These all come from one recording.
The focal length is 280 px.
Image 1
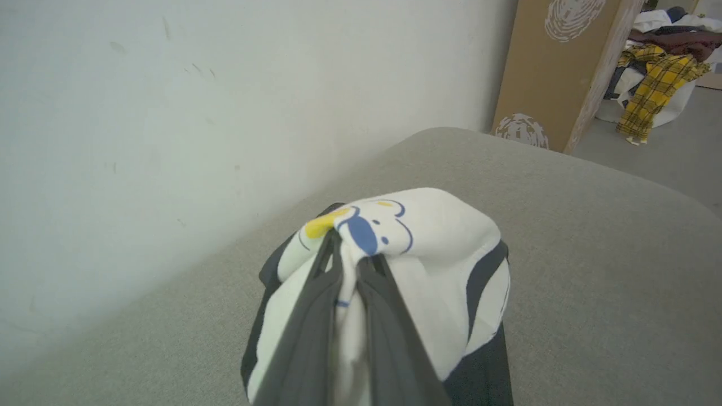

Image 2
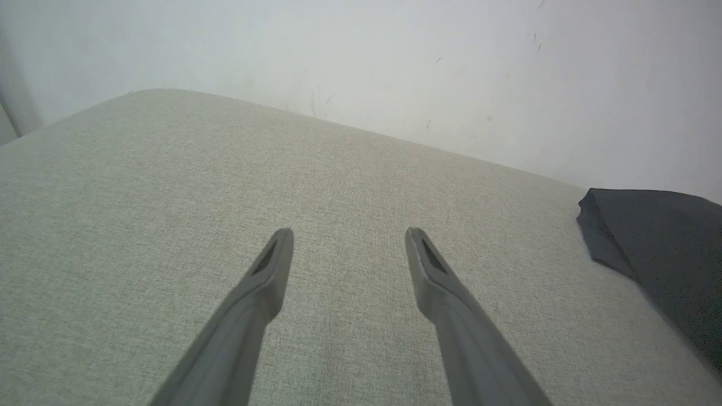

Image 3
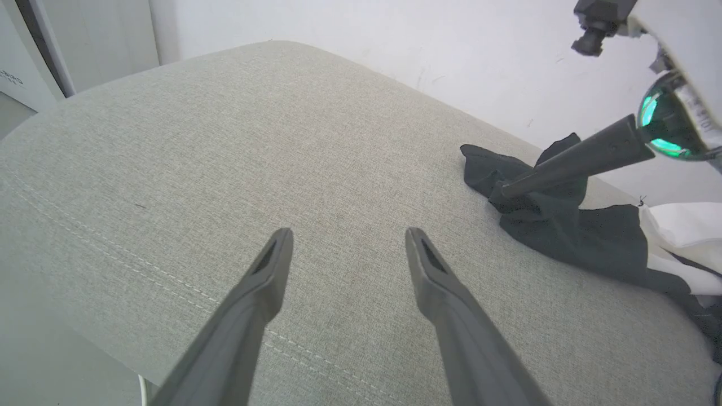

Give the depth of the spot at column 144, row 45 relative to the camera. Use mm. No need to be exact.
786 millimetres
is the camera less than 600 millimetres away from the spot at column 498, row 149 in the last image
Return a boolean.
true
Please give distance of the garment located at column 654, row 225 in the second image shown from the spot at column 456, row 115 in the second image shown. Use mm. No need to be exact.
405 millimetres
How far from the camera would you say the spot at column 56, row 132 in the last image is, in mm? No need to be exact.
233 millimetres
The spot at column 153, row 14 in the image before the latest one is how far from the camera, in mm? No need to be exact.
539 millimetres
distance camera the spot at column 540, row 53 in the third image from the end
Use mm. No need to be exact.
845 millimetres
